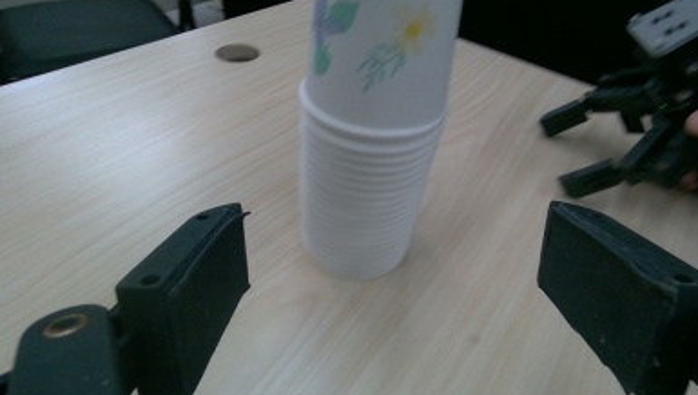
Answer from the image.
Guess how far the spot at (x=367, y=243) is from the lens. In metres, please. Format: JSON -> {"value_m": 0.221}
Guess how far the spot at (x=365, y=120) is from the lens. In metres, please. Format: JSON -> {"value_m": 0.169}
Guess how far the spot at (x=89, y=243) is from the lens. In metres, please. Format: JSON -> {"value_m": 0.247}
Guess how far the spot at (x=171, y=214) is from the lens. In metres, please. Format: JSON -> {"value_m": 0.271}
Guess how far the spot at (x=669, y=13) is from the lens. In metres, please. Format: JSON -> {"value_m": 0.266}
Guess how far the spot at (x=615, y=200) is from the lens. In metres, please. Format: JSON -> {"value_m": 0.321}
